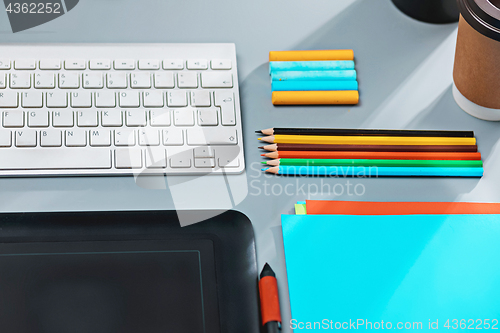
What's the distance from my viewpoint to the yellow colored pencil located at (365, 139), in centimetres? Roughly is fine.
Looks like 55 cm.

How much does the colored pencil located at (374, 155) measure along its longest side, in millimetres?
Somewhere around 173 mm.

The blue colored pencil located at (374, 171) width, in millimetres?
Best guess: 6 mm.

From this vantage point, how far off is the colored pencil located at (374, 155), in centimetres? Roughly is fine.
The depth is 55 cm.

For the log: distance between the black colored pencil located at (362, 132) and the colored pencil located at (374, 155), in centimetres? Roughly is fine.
Roughly 2 cm in a straight line.

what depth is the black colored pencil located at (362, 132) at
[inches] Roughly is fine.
Roughly 22 in from the viewpoint.

